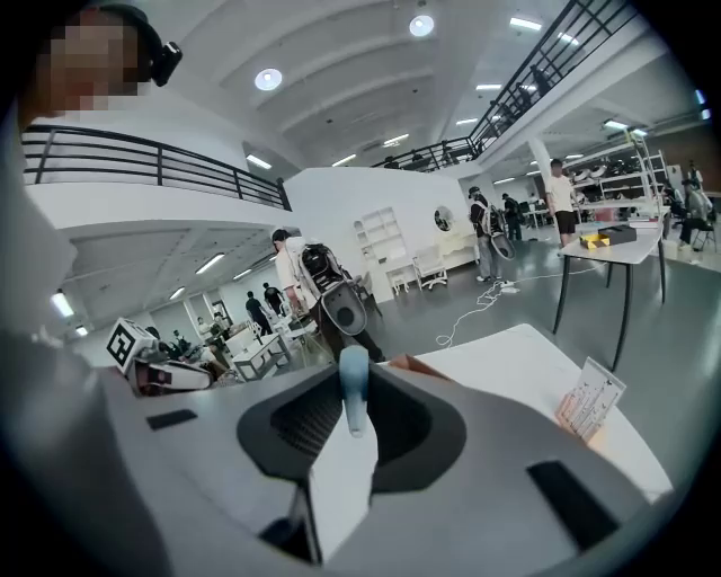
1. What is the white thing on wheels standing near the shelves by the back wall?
A chair
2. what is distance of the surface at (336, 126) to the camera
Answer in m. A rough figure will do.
4.3 meters.
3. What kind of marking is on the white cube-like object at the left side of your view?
A black-and-white square tag pattern
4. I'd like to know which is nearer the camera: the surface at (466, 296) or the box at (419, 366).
The box at (419, 366).
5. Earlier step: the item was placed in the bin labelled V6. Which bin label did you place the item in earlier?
V6
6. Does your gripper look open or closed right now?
Closed, or nearly so
